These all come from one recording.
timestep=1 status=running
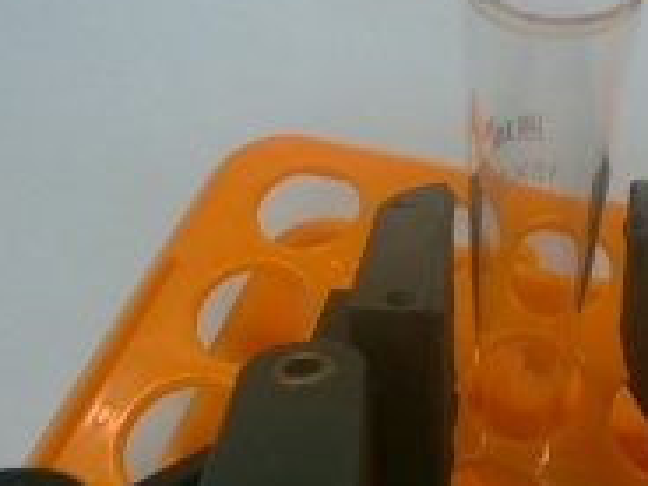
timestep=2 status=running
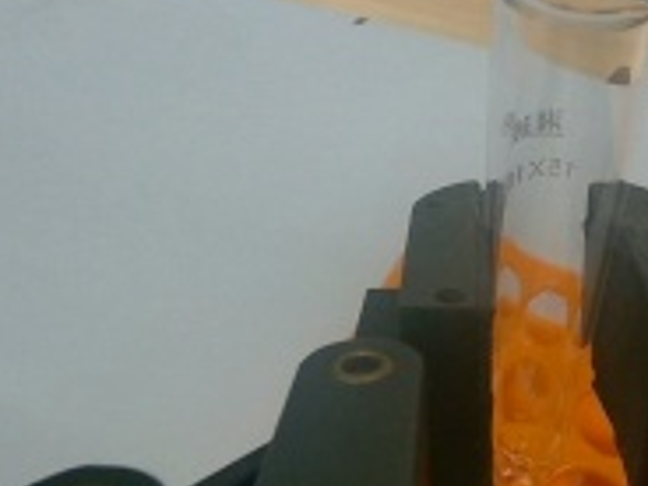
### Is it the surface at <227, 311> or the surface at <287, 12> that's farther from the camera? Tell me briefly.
The surface at <287, 12>, I'd say.

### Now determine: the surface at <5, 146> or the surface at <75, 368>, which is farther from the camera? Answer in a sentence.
The surface at <5, 146> is the more distant one.

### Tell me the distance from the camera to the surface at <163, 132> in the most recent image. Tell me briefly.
Approximately 324 millimetres.

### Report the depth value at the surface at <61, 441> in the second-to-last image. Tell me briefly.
Roughly 119 millimetres.

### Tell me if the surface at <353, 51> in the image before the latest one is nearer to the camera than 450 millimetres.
Yes.

